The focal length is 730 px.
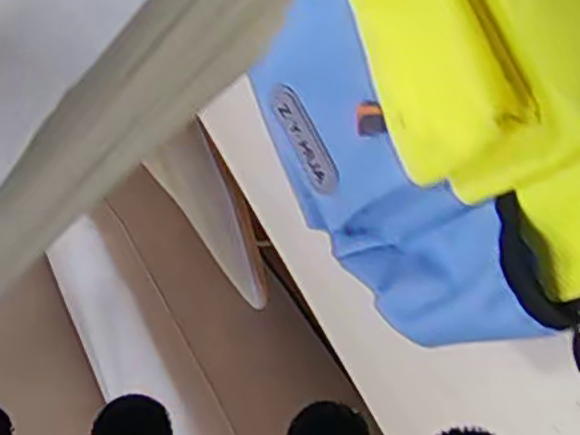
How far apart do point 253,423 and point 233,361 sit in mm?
59

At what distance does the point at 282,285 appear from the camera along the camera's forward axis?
665 mm

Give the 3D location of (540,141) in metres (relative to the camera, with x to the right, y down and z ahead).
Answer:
(0.084, -0.026, 0.283)

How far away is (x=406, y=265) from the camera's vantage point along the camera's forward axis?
38.2cm

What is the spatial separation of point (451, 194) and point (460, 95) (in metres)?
0.056

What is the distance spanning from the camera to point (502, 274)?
31.4 centimetres

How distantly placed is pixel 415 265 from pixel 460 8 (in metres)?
0.136

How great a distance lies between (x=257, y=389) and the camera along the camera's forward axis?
576mm

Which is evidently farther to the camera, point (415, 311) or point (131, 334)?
point (131, 334)

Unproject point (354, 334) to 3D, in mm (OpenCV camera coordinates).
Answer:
(44, 86, 556)

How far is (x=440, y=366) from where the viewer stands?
0.460 metres

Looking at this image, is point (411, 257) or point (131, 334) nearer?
point (411, 257)

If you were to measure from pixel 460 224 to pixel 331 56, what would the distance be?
11.5 centimetres

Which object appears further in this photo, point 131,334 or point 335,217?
point 131,334

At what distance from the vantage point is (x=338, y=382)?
0.598 m

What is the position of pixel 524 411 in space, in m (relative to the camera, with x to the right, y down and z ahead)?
(0.114, 0.098, 0.400)

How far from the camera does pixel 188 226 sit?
694mm

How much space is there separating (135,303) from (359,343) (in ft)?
0.616

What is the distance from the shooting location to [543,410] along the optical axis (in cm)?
38.6

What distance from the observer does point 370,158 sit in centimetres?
38.7

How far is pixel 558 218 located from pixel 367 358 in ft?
0.894
